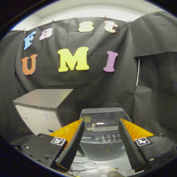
What distance separates the surface at <152, 137> from the camera?
(A) 10cm
(B) 5cm
(C) 20cm
B
Determine the distance from the surface at <147, 63> to the surface at <168, 63>.
(A) 58cm
(B) 82cm
(C) 41cm
(D) 29cm
D
how far is the surface at <147, 109> from the surface at <152, 137> in real life
(A) 48cm
(B) 94cm
(C) 25cm
(D) 184cm
B
